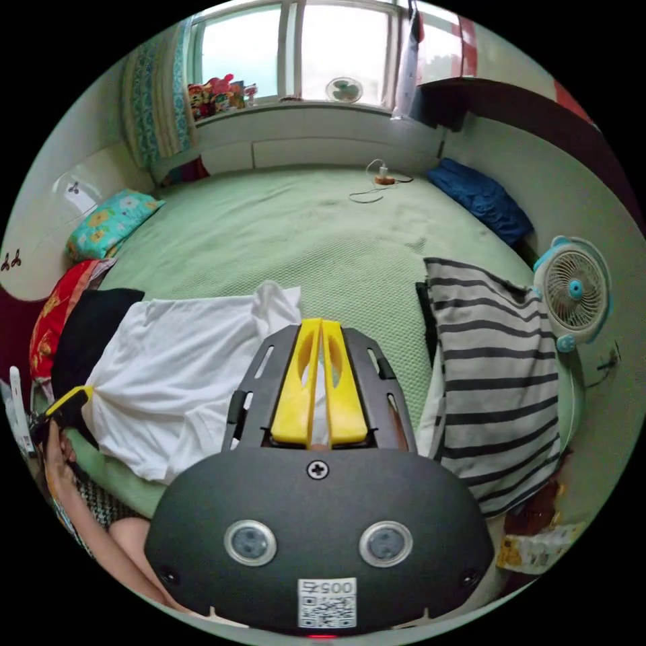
Farther one, point x=393, y=325 or point x=332, y=234? point x=332, y=234
distance point x=405, y=175 and point x=246, y=278
Measure in inches. Roughly is fine. Digits only. 61
Where along the depth axis is point x=387, y=461, counting from the camera? Measure in inches. Roughly is fine. Digits only. 2
I'm wondering how far point x=332, y=234 is from point x=433, y=393. Measure in inches. Roughly is fine. Digits only. 21
Range to point x=405, y=175? Measure in inches. Roughly is fine. Digits only. 45
Point x=393, y=325 from point x=229, y=237, distance? Measure in inches. Roughly is fine. Digits only. 24
